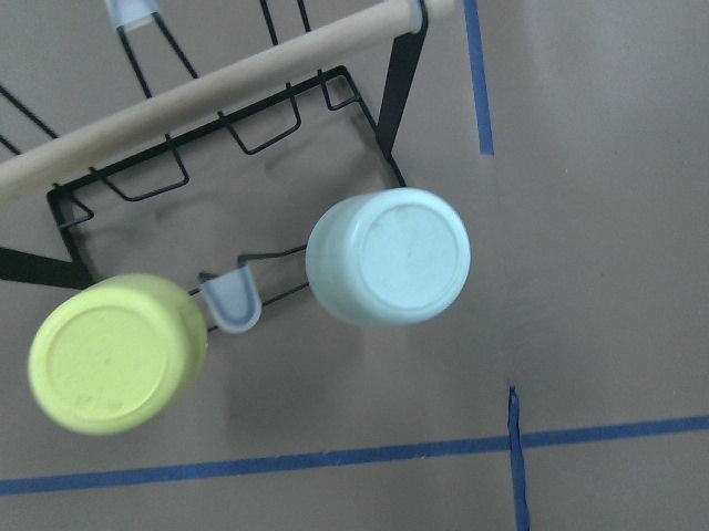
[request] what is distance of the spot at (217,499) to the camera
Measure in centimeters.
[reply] 35.1
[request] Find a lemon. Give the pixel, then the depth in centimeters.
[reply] No lemon in this image
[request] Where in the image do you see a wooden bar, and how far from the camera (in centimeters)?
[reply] (223,93), 19.6 cm
